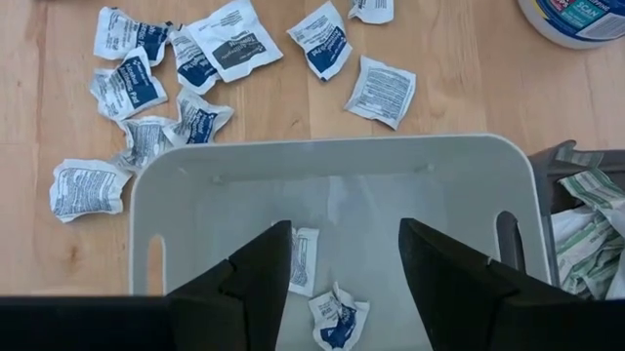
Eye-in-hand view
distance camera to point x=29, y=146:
21.2 centimetres.
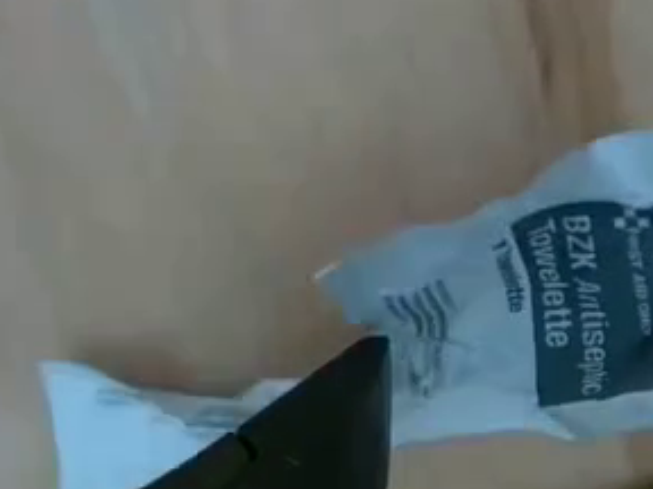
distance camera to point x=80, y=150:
11.3 centimetres.
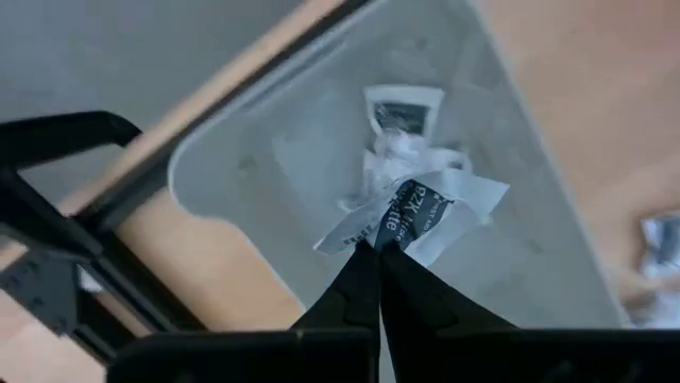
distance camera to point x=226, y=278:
25.1 centimetres.
